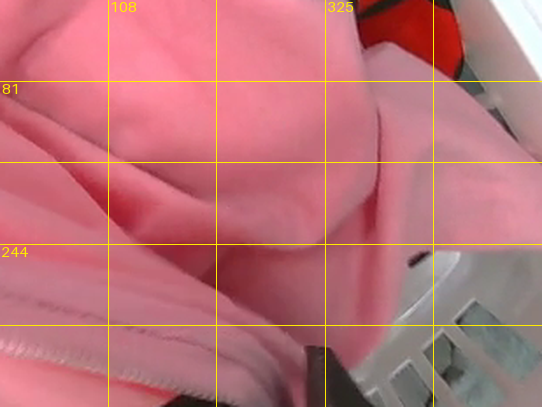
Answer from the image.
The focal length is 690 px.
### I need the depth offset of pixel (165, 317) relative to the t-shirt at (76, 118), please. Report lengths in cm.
-7.8 centimeters.

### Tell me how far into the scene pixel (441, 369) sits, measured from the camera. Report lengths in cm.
28.9 centimeters.

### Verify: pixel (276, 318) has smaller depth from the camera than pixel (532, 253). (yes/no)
Yes.

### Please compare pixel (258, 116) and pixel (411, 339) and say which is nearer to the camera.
Pixel (258, 116).

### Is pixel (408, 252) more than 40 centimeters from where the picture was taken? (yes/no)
No.

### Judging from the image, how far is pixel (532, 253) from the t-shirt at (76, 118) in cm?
17.8 centimeters.

